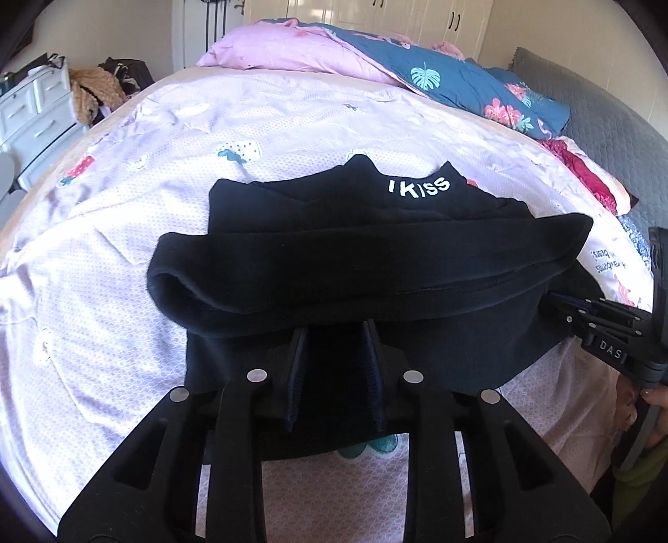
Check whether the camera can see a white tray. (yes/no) No
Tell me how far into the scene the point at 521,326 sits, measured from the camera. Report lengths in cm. 16.8 cm
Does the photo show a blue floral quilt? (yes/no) Yes
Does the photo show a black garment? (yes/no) Yes
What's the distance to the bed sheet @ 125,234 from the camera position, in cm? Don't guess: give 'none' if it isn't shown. 18.0 cm
